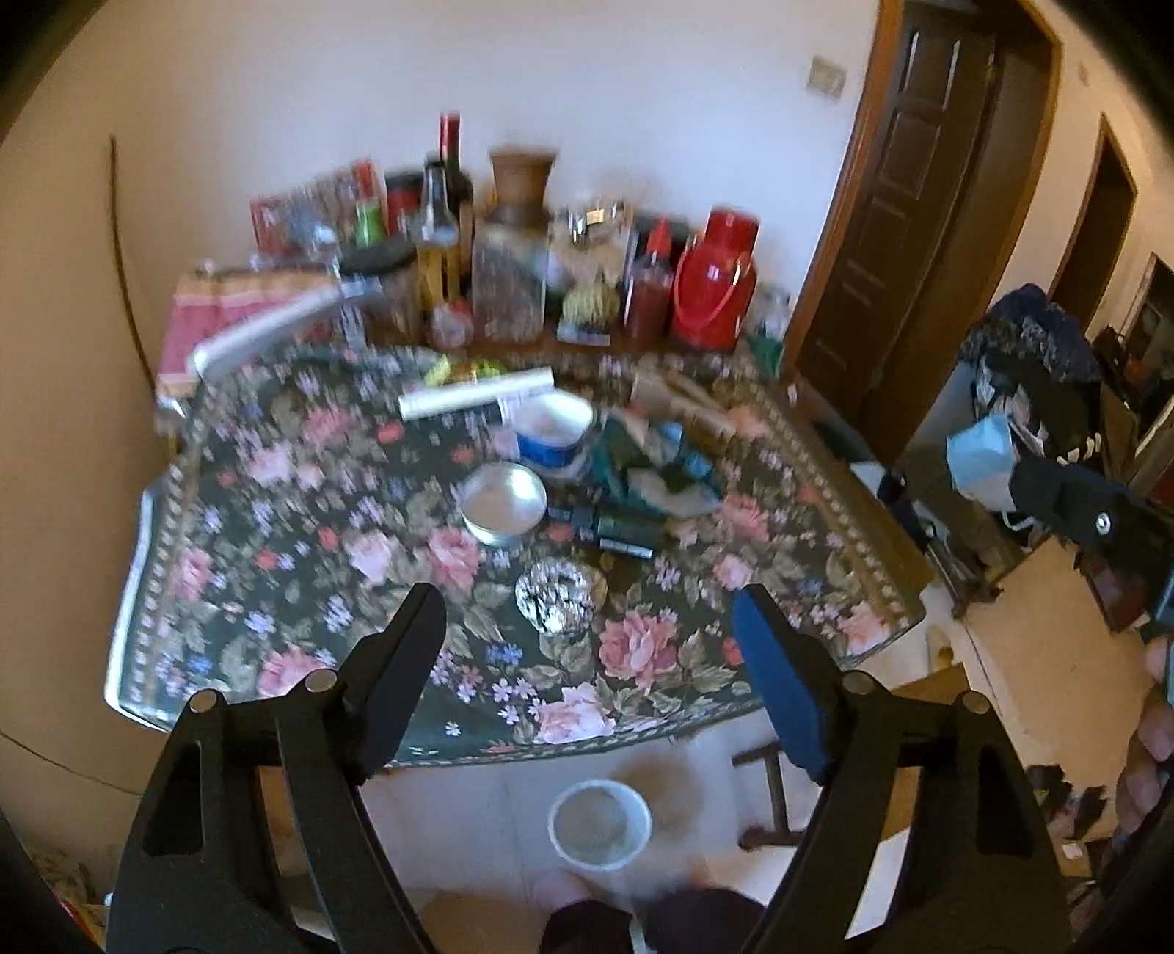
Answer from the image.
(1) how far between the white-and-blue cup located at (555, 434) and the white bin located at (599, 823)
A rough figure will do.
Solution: 80 cm.
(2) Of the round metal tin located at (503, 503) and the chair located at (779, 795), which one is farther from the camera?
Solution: The chair.
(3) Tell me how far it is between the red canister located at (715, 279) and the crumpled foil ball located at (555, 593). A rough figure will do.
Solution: 42 cm.
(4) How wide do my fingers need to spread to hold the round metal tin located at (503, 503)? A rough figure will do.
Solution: 7 cm.
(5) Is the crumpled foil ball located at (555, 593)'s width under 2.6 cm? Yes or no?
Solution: No.
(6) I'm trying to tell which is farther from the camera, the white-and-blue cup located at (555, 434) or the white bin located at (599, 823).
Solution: The white bin.
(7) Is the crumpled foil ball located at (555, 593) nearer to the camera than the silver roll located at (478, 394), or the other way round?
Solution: The crumpled foil ball.
